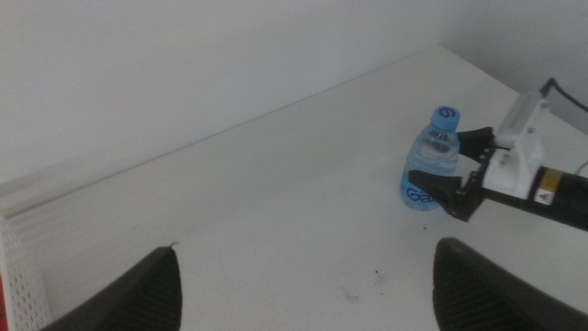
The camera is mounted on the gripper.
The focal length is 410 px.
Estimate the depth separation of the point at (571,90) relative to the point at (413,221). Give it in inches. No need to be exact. 10 inches
